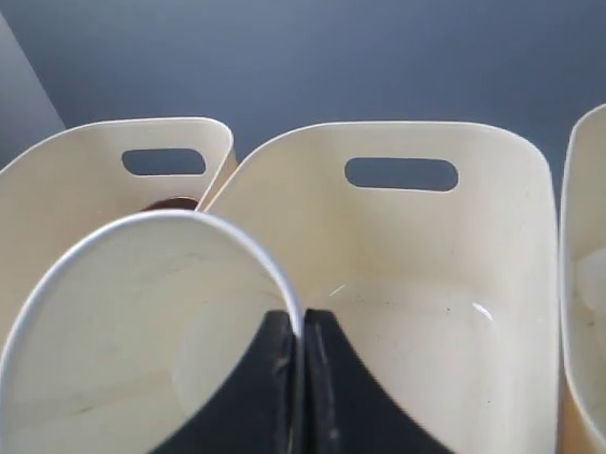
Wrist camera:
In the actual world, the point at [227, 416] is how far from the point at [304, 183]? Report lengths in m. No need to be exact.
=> Approximately 0.29 metres.
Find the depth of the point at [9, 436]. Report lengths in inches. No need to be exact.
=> Approximately 5 inches.
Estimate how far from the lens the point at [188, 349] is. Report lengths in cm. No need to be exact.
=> Approximately 17 centimetres.
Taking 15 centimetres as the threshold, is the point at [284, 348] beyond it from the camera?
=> No.
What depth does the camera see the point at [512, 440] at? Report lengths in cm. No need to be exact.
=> Approximately 30 centimetres.
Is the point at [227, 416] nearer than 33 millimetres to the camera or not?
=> No.
